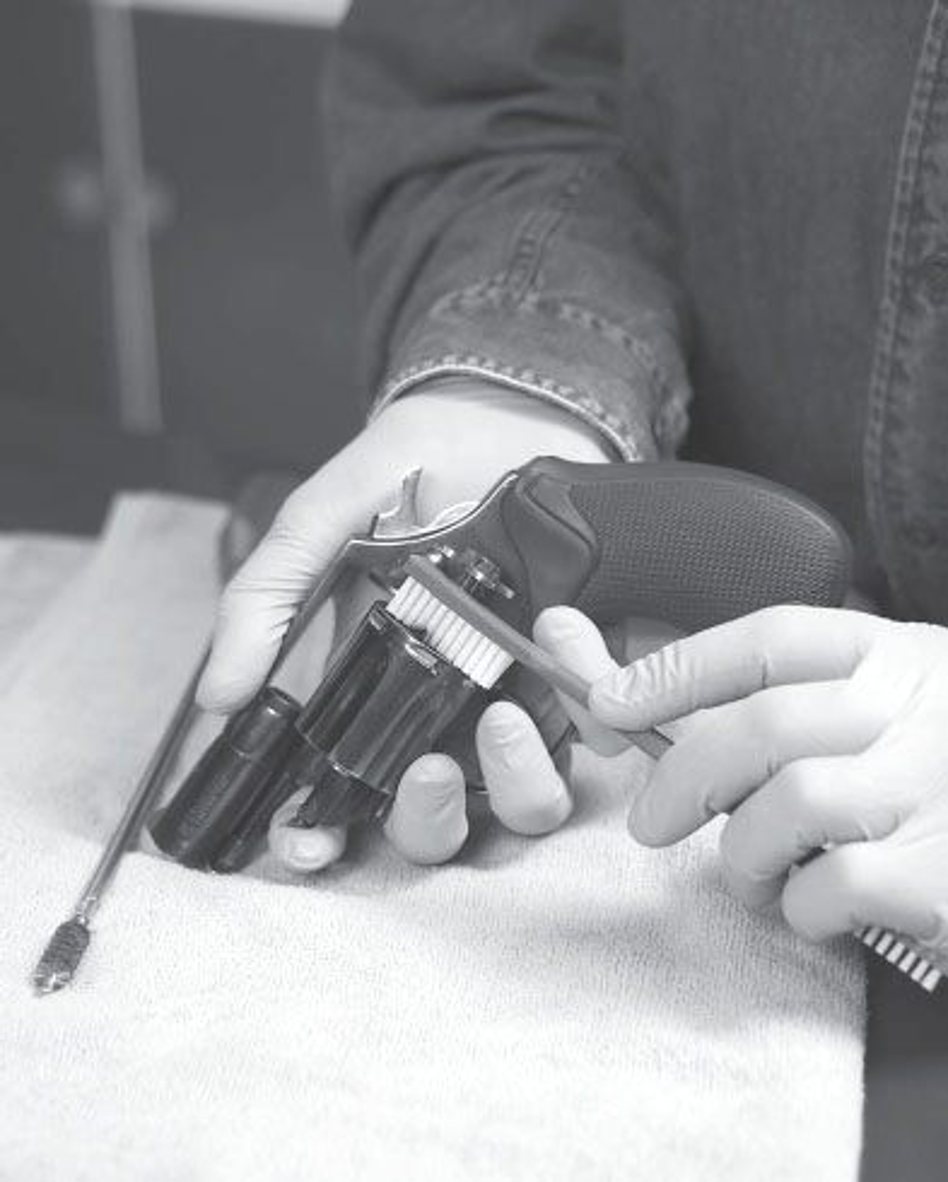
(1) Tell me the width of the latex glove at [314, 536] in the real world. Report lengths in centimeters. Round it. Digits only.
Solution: 9
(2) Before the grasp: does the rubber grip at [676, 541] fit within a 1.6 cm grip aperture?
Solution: No.
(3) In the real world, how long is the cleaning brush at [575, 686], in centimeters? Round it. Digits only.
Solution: 17
